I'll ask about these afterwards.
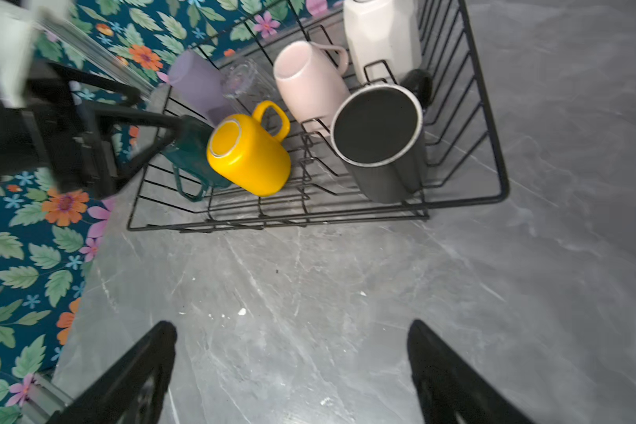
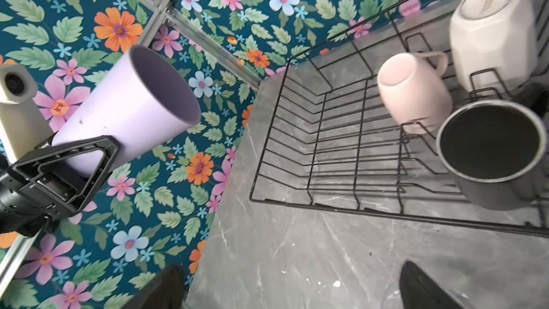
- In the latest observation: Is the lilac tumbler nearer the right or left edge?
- Left.
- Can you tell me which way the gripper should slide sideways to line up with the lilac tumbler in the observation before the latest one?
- Left.
